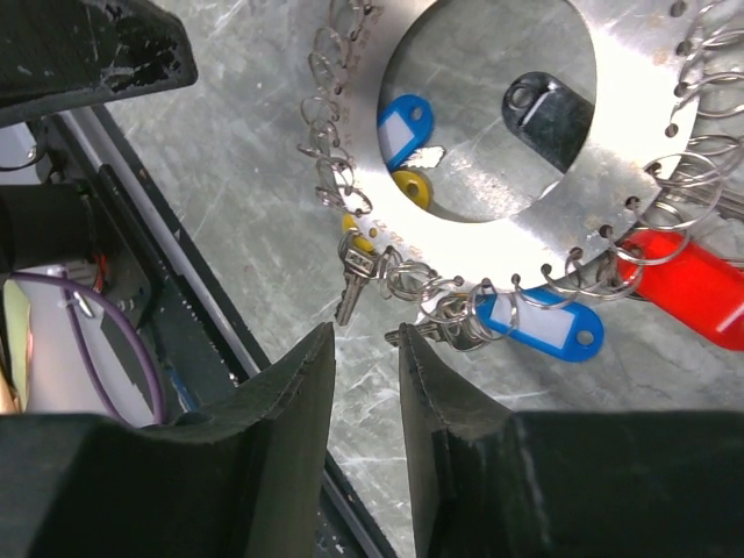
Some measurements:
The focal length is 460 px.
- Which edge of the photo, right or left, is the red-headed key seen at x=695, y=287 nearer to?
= right
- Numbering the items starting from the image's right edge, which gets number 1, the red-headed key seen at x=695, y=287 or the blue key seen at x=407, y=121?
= the red-headed key
